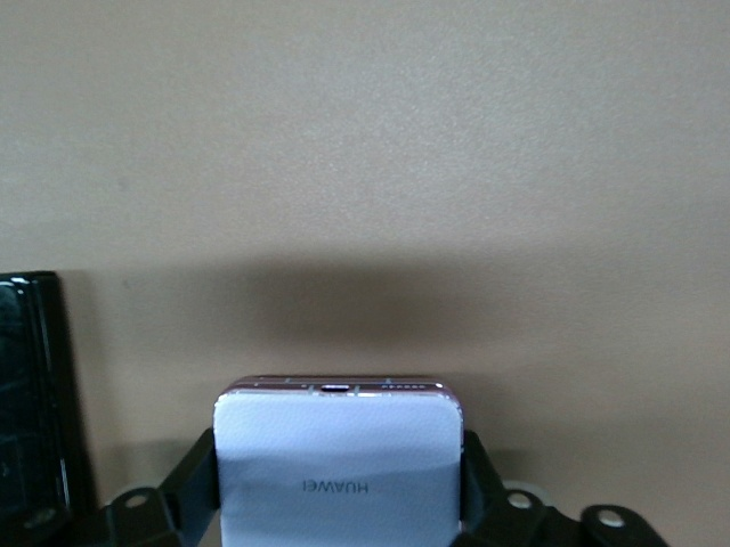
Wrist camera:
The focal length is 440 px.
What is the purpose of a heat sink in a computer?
A heat sink draws heat away from components such as the processor so that they do not overheat.
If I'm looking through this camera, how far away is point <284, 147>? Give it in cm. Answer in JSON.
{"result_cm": 13.3}
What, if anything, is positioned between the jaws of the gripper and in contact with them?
A white Huawei phone
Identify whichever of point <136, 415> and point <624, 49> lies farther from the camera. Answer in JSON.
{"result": "point <136, 415>"}
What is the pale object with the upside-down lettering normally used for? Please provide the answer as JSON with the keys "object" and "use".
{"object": "smartphone", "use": "making calls, sending messages and running applications"}
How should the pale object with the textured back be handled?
It should be held gently by its sides with even pressure and should not be dropped or bent.
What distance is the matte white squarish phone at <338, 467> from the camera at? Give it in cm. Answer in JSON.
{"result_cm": 12.8}
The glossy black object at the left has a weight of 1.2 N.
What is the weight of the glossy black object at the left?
The glossy black object at the left has a weight of 1.2 N.
